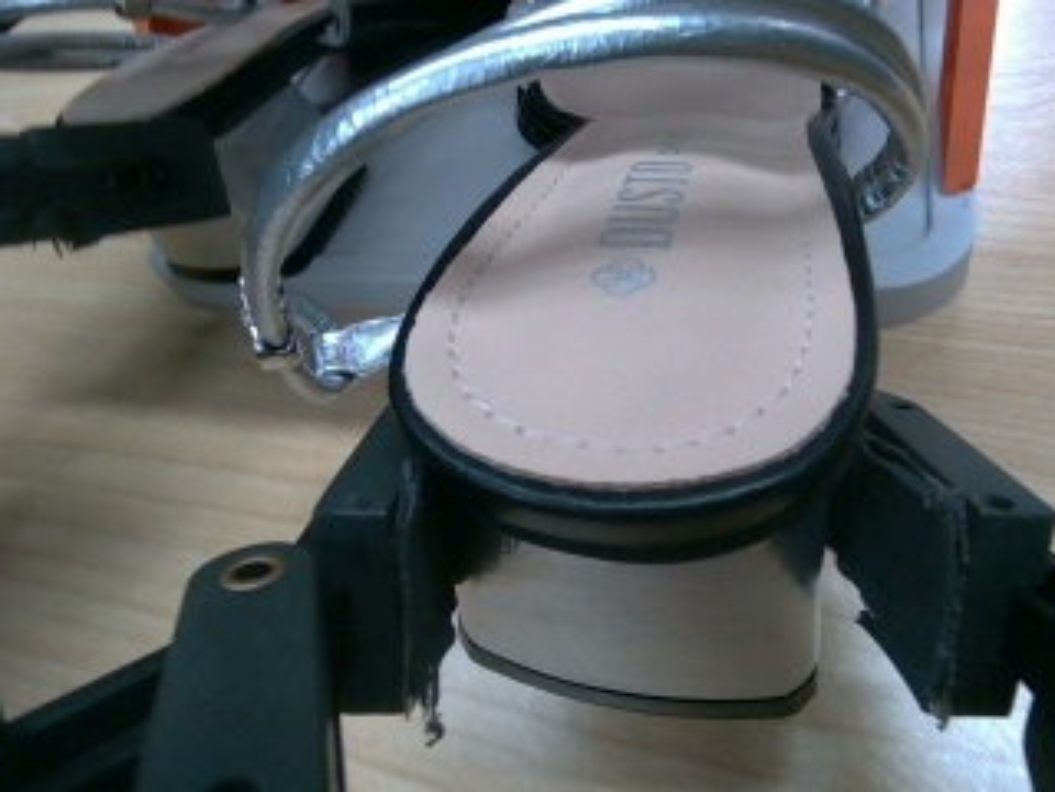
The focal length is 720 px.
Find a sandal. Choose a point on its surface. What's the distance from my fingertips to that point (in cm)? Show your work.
Where the fingertips would meet: at (641, 436), depth ≈ 11.2 cm
Sandal: at (631, 344), depth ≈ 8.2 cm
Forward = object depth - fingertip depth = 8.2 - 11.2 = -3.0 cm
Right of the fingertips ≈ -0.4 cm
Down from the fingertips ≈ -1.2 cm
Straight-line distance = sqrt(forward^2 + right^2 + down^2) = sqrt((-3.0)^2 + (-0.4)^2 + (-1.2)^2) = 3.3 cm
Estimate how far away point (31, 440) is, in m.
0.21
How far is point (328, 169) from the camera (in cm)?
8.2
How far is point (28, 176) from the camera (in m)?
0.14
